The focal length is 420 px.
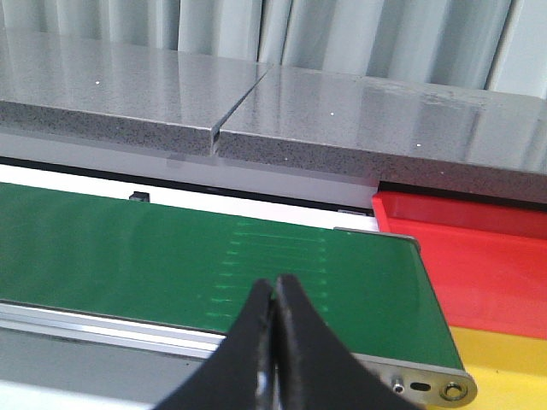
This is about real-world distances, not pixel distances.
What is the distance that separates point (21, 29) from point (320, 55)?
0.83m

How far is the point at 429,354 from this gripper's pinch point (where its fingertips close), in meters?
0.19

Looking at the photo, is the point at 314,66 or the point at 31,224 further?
the point at 314,66

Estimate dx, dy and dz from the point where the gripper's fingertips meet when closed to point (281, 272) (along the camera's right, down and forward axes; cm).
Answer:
(0.5, 2.8, 20.5)

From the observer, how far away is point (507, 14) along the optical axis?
105.9cm

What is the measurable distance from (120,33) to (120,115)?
2.494 feet

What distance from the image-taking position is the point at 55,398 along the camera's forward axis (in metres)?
0.29

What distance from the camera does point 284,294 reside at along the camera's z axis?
100mm

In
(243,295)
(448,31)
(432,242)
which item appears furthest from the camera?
(448,31)

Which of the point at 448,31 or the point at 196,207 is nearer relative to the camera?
the point at 196,207

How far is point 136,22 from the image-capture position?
3.860 feet

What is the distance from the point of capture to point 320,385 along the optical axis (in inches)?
2.59

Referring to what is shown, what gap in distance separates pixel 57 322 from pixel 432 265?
1.239 ft

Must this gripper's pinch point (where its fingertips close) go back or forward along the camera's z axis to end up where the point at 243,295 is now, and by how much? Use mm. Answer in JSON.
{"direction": "forward", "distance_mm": 176}

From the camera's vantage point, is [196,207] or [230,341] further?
[196,207]

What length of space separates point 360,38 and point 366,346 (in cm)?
102.4

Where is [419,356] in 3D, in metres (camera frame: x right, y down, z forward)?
(0.091, 0.099, 0.259)

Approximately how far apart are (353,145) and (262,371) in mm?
485

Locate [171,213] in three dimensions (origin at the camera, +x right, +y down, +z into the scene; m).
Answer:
(-0.091, 0.016, 0.384)

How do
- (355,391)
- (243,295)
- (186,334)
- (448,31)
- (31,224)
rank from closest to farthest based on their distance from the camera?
(355,391)
(186,334)
(243,295)
(31,224)
(448,31)

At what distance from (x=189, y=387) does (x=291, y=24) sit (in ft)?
3.73

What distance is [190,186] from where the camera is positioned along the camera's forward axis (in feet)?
1.95

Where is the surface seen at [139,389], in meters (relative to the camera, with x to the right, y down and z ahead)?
(-0.089, 0.132, 0.288)

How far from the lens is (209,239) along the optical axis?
1.155 ft

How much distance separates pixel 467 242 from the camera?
0.53 m

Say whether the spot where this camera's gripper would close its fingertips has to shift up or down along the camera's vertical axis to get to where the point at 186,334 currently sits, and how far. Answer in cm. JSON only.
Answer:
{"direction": "down", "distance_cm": 5.4}

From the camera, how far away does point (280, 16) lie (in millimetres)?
1101
